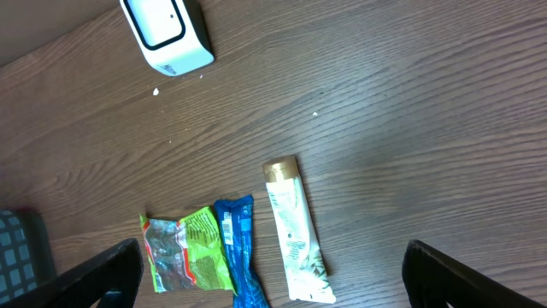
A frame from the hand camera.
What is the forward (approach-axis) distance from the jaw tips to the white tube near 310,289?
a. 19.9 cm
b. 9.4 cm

a. 19.9 cm

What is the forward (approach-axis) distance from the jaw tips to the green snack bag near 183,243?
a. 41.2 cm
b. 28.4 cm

b. 28.4 cm

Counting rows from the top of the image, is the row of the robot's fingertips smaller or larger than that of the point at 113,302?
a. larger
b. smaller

b. smaller

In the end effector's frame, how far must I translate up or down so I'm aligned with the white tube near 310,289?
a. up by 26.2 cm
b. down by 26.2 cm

b. down by 26.2 cm

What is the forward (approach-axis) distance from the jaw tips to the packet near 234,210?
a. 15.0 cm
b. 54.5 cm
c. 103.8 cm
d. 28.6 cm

d. 28.6 cm

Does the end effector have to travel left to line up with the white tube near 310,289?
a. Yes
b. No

b. No

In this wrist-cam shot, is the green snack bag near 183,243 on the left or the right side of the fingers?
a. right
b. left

b. left

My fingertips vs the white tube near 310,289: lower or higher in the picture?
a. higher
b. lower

a. higher

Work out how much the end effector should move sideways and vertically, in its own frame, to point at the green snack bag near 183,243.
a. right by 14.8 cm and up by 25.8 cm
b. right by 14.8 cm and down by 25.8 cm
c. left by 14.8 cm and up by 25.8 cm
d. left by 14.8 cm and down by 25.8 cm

d. left by 14.8 cm and down by 25.8 cm

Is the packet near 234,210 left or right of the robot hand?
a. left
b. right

a. left

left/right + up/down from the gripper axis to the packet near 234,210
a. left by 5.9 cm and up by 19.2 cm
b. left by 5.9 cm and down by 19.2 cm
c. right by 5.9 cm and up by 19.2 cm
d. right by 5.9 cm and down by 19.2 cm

b. left by 5.9 cm and down by 19.2 cm

